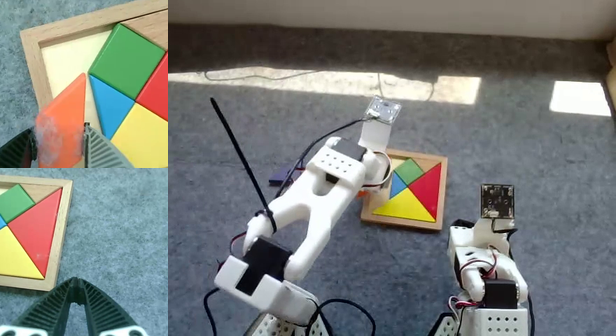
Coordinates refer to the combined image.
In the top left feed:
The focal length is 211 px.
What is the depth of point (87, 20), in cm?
13.1
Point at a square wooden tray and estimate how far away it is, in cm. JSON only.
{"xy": [31, 64], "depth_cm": 13.6}
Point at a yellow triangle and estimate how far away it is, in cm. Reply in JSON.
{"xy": [152, 139], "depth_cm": 14.0}
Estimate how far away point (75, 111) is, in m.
0.11
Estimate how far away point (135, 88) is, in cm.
13.6
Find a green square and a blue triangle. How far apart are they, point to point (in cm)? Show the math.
Green square: pixel (126, 59), depth ≈ 13.3 cm
Blue triangle: pixel (109, 106), depth ≈ 13.8 cm
Offset in the image plane ≈ 3.1 cm
Depth offset = 13.8 − 13.3 = 0.5 cm
Distance = √(offset in the image plane² + depth offset²) = √(3.1² + 0.5²) = 3.1 cm
